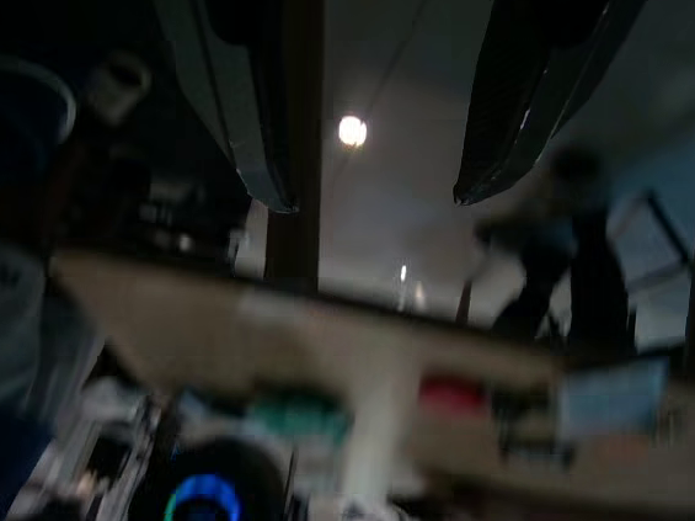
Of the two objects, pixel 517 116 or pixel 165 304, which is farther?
pixel 165 304

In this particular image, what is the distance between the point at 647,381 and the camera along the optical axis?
0.350 m

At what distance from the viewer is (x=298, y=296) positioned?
0.346m

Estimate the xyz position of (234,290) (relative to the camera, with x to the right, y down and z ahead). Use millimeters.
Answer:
(-81, 21, 347)

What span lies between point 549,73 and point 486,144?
0.066ft

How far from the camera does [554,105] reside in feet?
0.244

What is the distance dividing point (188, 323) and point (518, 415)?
292 millimetres

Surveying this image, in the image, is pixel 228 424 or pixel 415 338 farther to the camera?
pixel 228 424

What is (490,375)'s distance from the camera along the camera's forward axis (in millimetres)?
391

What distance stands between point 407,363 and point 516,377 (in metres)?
0.085

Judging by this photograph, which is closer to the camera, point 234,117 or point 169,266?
point 234,117

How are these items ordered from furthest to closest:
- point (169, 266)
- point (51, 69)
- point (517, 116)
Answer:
1. point (51, 69)
2. point (169, 266)
3. point (517, 116)

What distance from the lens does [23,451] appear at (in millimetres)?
866

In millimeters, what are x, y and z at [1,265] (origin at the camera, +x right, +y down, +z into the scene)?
(-644, 9, 883)

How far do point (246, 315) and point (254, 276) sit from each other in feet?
0.122

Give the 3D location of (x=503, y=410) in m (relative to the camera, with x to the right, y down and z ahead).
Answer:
(0.134, 0.129, 0.420)

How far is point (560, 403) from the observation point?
1.229 feet

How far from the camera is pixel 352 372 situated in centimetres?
43.8

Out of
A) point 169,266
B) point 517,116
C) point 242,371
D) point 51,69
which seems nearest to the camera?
point 517,116

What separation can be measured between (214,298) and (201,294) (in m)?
0.010

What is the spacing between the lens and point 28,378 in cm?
88.0

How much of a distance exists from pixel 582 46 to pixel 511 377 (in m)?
0.356

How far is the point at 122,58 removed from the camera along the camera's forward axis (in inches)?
41.87
